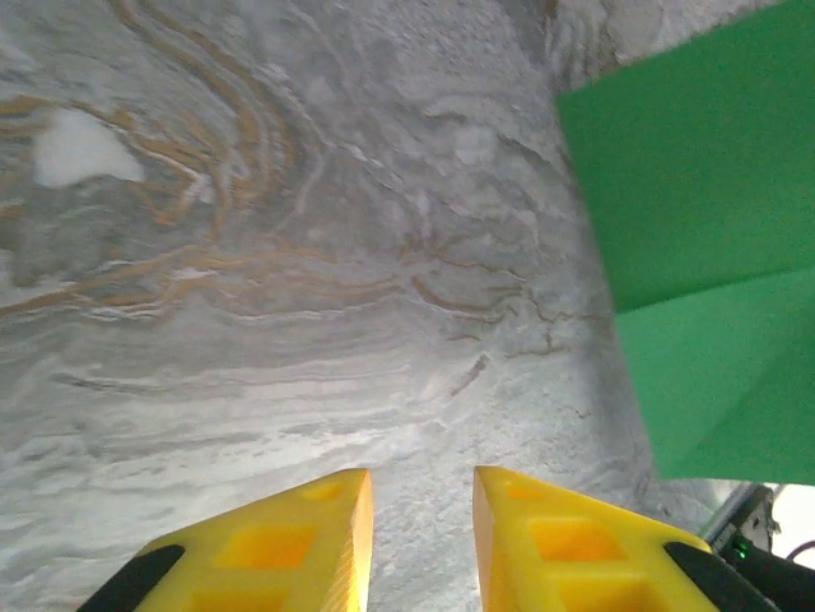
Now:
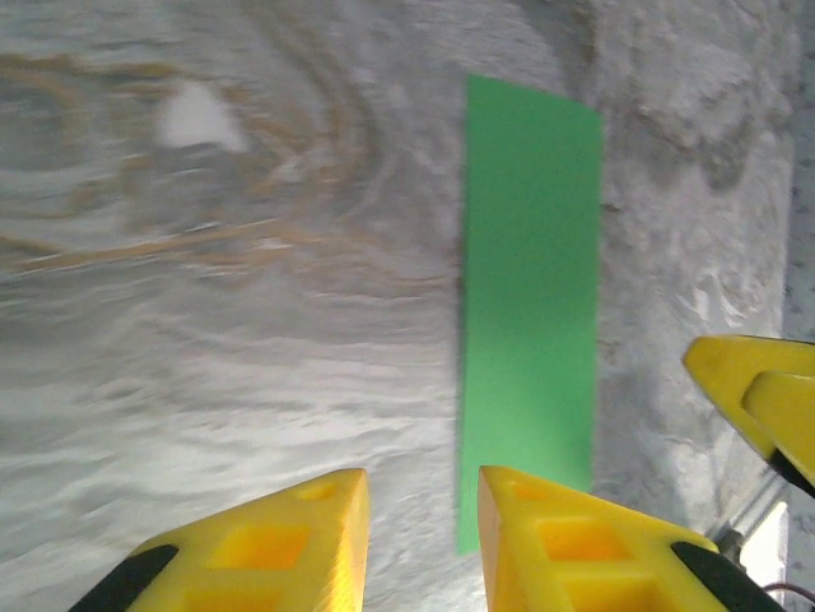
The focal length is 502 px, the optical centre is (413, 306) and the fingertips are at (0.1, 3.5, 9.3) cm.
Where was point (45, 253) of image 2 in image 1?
out of view
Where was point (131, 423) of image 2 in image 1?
[55, 483]
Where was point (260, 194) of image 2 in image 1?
[167, 222]
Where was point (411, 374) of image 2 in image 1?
[374, 384]
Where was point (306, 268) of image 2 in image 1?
[234, 293]
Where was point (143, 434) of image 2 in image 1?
[70, 491]
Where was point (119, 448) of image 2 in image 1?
[44, 510]
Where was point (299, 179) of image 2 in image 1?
[212, 199]
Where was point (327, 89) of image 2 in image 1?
[231, 95]
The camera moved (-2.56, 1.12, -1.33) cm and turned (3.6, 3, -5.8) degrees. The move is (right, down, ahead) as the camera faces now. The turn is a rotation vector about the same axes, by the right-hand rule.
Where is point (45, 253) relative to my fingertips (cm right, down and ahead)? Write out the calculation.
Same point in image 1: out of view, so can't triangulate
Depth: about 11.0 cm
Right of the camera = (x - centre x) * depth / focal length = (45 - 413) * 11.0 / 502 = -8.1 cm
Down from the camera = (y - centre y) * depth / focal length = (253 - 306) * 11.0 / 502 = -1.2 cm
From the fingertips = (right, down, depth) - fingertips = (-8.1, -1.2, 11.0) - (0.1, 3.5, 9.3) = (-8.2, -4.7, 1.7) cm
If I closed now, would that point be between the fingertips? no
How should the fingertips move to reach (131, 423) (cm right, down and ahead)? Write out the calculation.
Same point in image 1: (55, 483)
Lens distortion: small
Corrected for the turn = (55, 483) rotated by (-3.6, -3, 5.8) degrees = (-14, 486)
Parallax in x = -14 - 131 = -145 px
Pixels from centre = -14 - 413 = -427 px
Depth = (focal length * move right - pixels from centre * move ahead) / parallax = (502 * (-2.56) - (-427) * (-1.33)) / (-145) = (-1285.12 - 567.91) / (-145) = -1853.03 / (-145) = 12.8 cm
Right of the camera = (x - centre x) * depth / focal length = (131 - 413) * 12.8 / 502 = -7.2 cm
Down from the camera = (y - centre y) * depth / focal length = (423 - 306) * 12.8 / 502 = 3.0 cm
From the fingertips = (right, down, depth) - fingertips = (-7.2, 3.0, 12.8) - (0.1, 3.5, 9.3) = (-7.3, -0.5, 3.5) cm
If I closed now, would that point be between the fingertips? no
